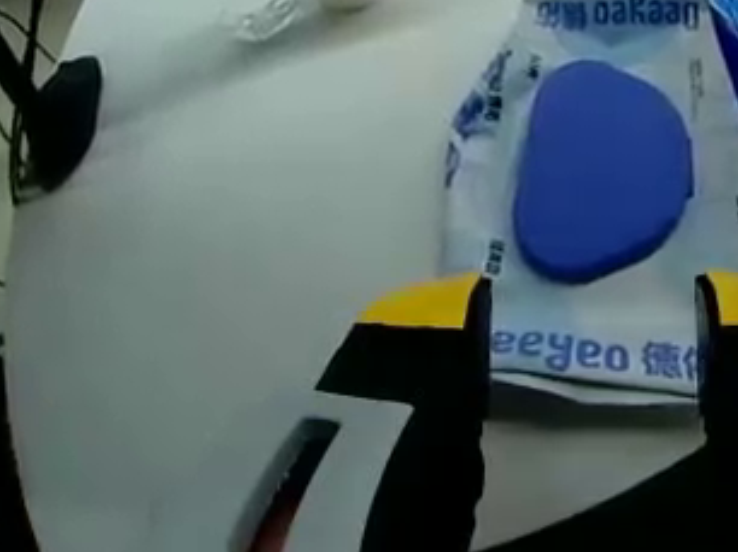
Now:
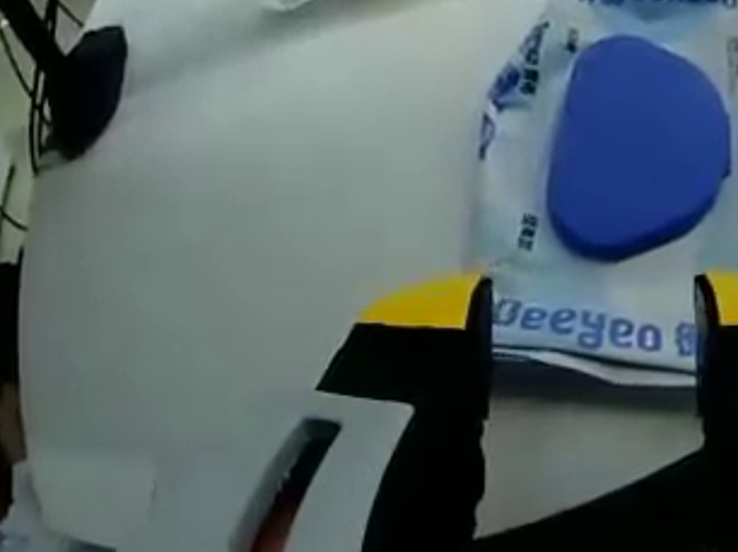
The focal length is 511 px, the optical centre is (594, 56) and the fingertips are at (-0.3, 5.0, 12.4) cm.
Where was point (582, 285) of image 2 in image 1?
[548, 309]
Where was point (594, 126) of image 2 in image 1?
[558, 151]
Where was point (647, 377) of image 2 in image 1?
[615, 396]
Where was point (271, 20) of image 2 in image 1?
[242, 51]
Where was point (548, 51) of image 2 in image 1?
[511, 78]
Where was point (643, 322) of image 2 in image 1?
[610, 343]
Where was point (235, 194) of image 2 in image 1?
[210, 225]
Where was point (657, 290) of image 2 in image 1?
[622, 311]
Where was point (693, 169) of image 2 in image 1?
[656, 191]
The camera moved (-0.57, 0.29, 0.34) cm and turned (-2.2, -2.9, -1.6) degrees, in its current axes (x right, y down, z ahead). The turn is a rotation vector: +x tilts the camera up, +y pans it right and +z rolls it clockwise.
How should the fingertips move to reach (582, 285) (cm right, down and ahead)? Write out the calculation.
Same point in image 1: (548, 309)
Lens distortion: too large to triangulate
Depth by eye ≈ 16.5 cm
Right of the camera ≈ -0.4 cm
Down from the camera ≈ 8.0 cm
From the fingertips = (right, down, depth) − fingertips = (-0.4, 8.0, 16.5) − (-0.3, 5.0, 12.4) = (-0.1, 3.0, 4.1) cm
Between the fingers? no
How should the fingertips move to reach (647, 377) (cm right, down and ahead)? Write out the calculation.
Same point in image 1: (615, 396)
Lens distortion: too large to triangulate
Depth by eye ≈ 13.7 cm
Right of the camera ≈ 1.7 cm
Down from the camera ≈ 10.1 cm
From the fingertips = (right, down, depth) − fingertips = (1.7, 10.1, 13.7) − (-0.3, 5.0, 12.4) = (2.0, 5.1, 1.3) cm
Between the fingers? no
